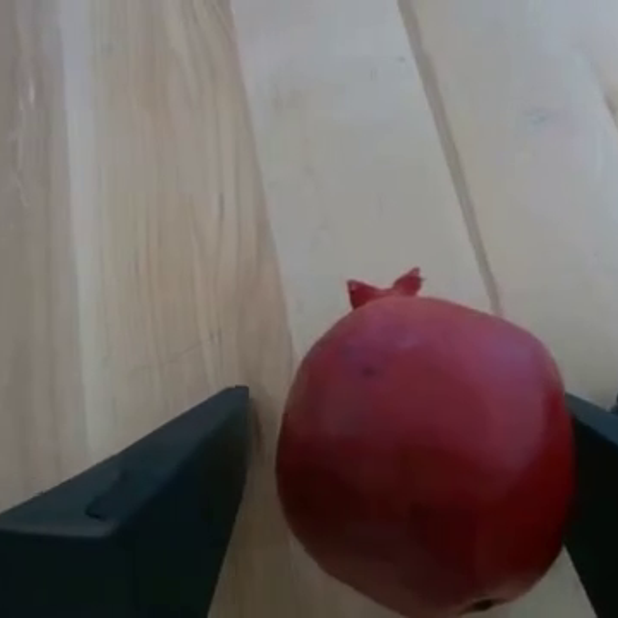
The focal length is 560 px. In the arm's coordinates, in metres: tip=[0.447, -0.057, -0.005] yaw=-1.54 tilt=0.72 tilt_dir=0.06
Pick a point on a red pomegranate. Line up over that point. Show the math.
Red pomegranate: pixel (423, 450)
Going straight down, the gripper lands at: (400, 411)
Error right in the image ≈ 0.000 m
Error up in the image ≈ -0.013 m
Image right, in the arm's axes = (cos(yaw), sin(yaw)) = (cos(-1.54), sin(-1.54)) = (0.031, -1.000)
Image up, in the arm's axes = (-sin(yaw), cos(yaw)) = (1.000, 0.031)
Move = error right * image right + error up * image up = 0.000 * (0.031, -1.000) + (-0.013) * (1.000, 0.031) = (-0.013, 0.000) m
New position = tip + move = (0.447, -0.057) + (-0.013, 0.000) = (0.434, -0.057) m
Length of the move = sqrt((-0.013)^2 + 0.000^2) = 0.013 m
Lined up already (within 0.02 m)? 0.013 < 0.02, so yes
